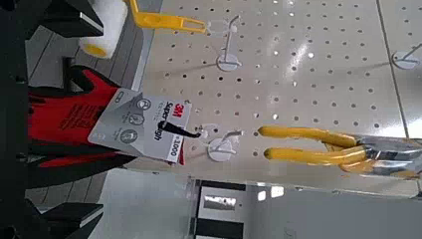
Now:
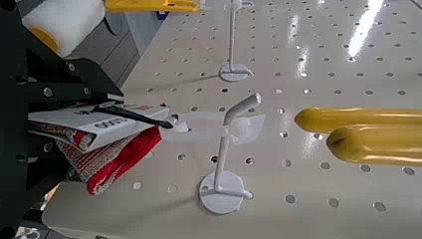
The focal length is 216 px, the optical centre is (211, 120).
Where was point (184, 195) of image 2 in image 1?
[200, 152]
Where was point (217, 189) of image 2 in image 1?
[218, 149]
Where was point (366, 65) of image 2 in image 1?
[318, 61]
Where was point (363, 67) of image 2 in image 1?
[316, 63]
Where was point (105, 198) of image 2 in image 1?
hidden
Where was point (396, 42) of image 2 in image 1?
[344, 40]
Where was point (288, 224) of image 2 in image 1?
[252, 166]
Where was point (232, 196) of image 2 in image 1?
[225, 153]
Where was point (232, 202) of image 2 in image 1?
[225, 156]
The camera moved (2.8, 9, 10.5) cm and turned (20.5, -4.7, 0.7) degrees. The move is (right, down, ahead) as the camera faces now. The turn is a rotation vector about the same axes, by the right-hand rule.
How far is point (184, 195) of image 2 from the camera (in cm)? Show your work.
Same point in image 1: (200, 152)
Lens distortion: small
Corrected for the turn = (200, 152) rotated by (-20.5, 4.7, -0.7) degrees = (219, 239)
Shift in y = 239 - 195 = 44 px
Pixels from centre = 239 - 120 = 119 px
Depth = (focal length * move down - pixels from centre * move ahead) / shift = (216 * 9 - 119 * 10.5) / 44 = (1944 - 1249.5) / 44 = 694.5 / 44 = 15.8 cm
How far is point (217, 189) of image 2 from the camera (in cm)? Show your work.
Same point in image 1: (218, 149)
Lens distortion: small
Corrected for the turn = (218, 149) rotated by (-20.5, 4.7, -0.7) degrees = (239, 236)
Shift in y = 236 - 189 = 47 px
Pixels from centre = 236 - 120 = 116 px
Depth = (focal length * move down - pixels from centre * move ahead) / shift = (216 * 9 - 116 * 10.5) / 47 = (1944 - 1218) / 47 = 726 / 47 = 15.4 cm
